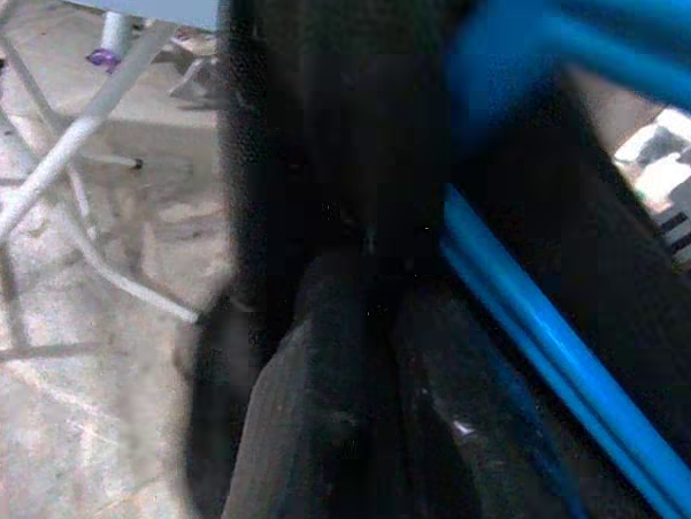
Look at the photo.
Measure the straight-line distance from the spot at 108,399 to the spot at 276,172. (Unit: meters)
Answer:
Approximately 0.852 meters.
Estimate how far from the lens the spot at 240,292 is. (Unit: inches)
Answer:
Approximately 3.7 inches.
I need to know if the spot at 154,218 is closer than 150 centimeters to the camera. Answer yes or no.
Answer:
Yes.
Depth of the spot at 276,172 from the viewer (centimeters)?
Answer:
Approximately 8.2 centimeters.
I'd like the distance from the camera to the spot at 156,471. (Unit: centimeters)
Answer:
Approximately 76.2 centimeters.
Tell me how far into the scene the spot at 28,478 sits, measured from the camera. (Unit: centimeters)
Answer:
Approximately 68.0 centimeters.
